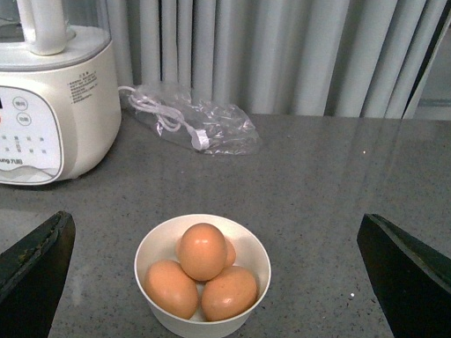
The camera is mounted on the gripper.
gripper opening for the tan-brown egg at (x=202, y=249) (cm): 4.2
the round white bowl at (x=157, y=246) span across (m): 0.114
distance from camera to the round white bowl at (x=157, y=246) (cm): 33.9
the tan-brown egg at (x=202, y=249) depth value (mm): 281
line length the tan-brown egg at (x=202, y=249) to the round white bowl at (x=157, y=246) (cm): 7.1
